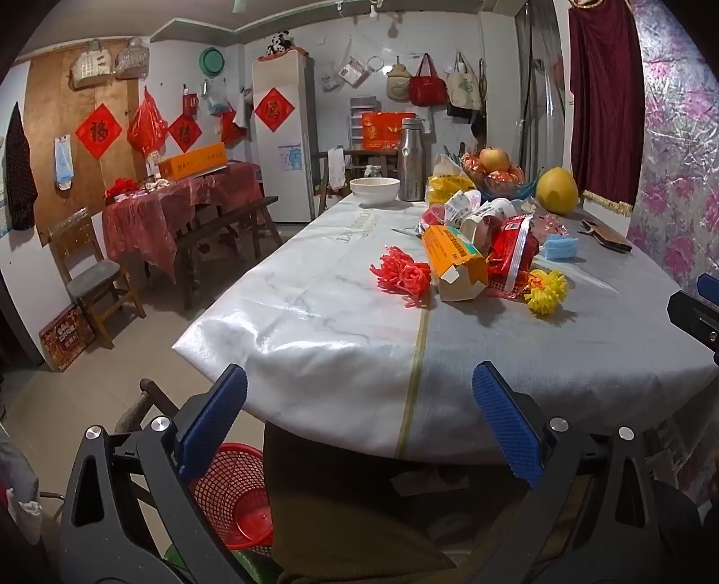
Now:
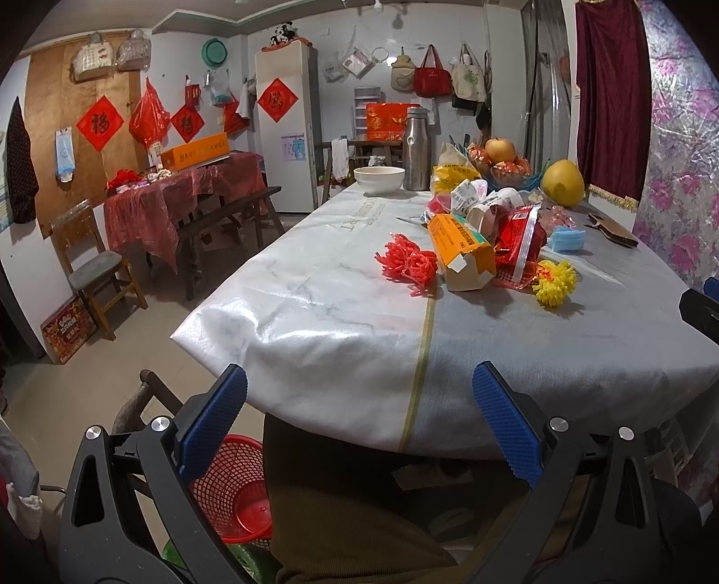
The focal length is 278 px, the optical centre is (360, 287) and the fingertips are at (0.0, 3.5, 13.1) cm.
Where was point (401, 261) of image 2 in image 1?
[396, 273]
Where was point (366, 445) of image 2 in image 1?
[364, 452]
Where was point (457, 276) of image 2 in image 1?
[450, 287]
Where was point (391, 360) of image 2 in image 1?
[386, 369]
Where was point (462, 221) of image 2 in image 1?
[455, 233]
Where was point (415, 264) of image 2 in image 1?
[409, 276]
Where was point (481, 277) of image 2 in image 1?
[473, 288]
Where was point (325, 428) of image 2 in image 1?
[323, 436]
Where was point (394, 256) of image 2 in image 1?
[389, 268]
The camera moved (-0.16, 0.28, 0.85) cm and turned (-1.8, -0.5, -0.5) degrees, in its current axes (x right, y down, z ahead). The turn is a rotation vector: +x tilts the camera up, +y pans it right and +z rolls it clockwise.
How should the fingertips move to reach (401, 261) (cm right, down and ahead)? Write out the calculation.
Match in image 1: (396, 273)
Lens distortion: small
Without the rotation = (396, 273) rotated by (1.8, 0.5, 0.5) degrees = (399, 265)
Shift in y = 265 - 261 = 4 px, too small to triangulate
Estimated depth ≈ 29.0 cm
Right of the camera ≈ 4.4 cm
Down from the camera ≈ -2.8 cm
From the fingertips = (right, down, depth) - fingertips = (4.4, -2.8, 29.0) - (0.0, 3.5, 13.1) = (4.4, -6.3, 15.9) cm
Between the fingers? no
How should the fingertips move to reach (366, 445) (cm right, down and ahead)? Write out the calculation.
Match in image 1: (364, 452)
Lens distortion: too large to triangulate
Estimated depth ≈ 20.3 cm
Right of the camera ≈ 0.6 cm
Down from the camera ≈ 13.1 cm
From the fingertips = (right, down, depth) - fingertips = (0.6, 13.1, 20.3) - (0.0, 3.5, 13.1) = (0.6, 9.6, 7.2) cm
Between the fingers? no
